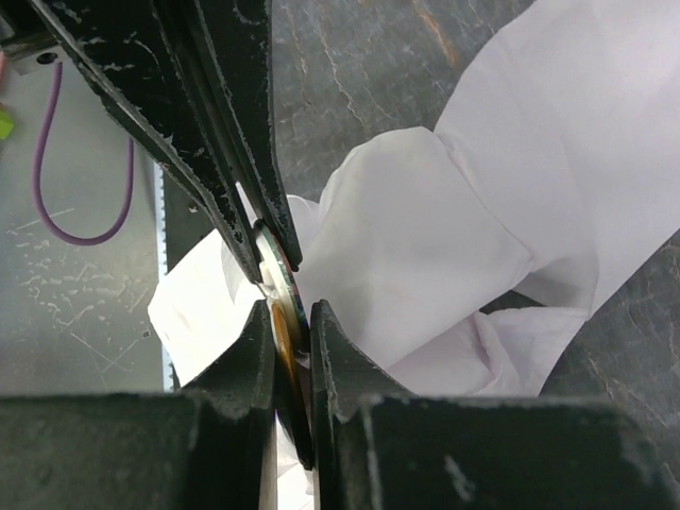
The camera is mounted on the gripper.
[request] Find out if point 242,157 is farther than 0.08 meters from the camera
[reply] Yep.
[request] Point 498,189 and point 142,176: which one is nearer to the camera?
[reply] Point 498,189.
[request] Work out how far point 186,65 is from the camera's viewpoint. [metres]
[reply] Approx. 0.097 meters.
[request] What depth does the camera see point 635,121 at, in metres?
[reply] Approx. 0.309 meters.
